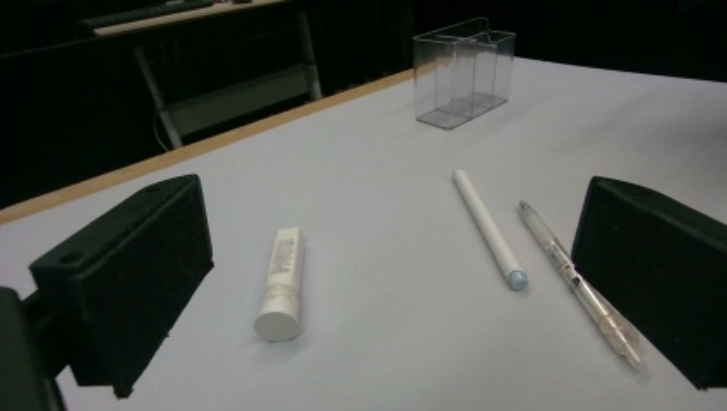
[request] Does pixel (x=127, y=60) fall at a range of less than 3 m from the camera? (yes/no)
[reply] yes
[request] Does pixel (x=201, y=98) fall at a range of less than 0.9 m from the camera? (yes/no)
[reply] no
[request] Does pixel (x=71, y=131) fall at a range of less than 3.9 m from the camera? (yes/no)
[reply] yes
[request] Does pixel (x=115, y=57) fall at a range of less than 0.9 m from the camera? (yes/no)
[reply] no
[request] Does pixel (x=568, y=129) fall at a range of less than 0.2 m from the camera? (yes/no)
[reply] no
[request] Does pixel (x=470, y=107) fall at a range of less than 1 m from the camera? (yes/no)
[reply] yes
